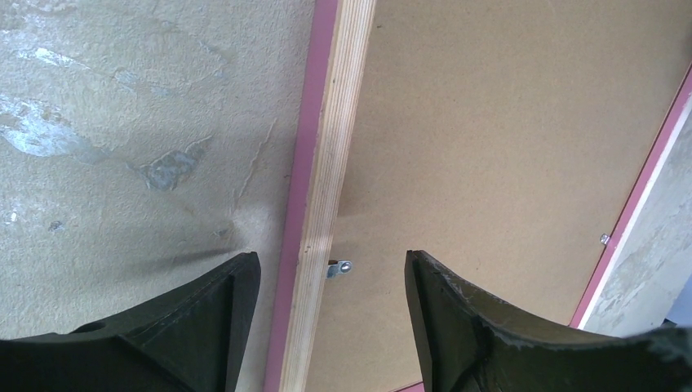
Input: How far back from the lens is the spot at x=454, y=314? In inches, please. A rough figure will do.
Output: 4 in
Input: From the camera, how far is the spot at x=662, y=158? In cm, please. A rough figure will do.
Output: 32 cm
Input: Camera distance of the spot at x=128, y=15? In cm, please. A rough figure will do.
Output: 11 cm
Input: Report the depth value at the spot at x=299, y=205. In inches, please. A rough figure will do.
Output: 6 in
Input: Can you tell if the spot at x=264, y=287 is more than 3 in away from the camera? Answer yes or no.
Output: Yes
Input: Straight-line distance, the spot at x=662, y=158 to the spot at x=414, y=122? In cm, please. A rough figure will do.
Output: 30 cm
